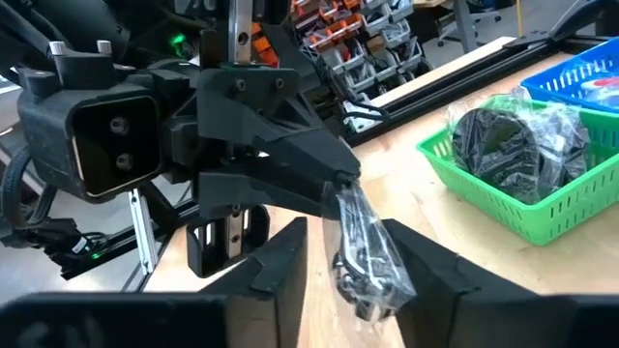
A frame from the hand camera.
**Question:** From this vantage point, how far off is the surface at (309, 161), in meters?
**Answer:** Approximately 0.124 m

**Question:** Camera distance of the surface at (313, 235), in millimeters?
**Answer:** Approximately 391 mm

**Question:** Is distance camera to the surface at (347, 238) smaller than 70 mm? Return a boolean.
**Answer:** False

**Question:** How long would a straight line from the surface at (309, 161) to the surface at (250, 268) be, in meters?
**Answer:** Approximately 0.063 m

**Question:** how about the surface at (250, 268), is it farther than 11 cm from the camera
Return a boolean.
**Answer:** False

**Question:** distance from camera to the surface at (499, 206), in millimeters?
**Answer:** Approximately 245 mm

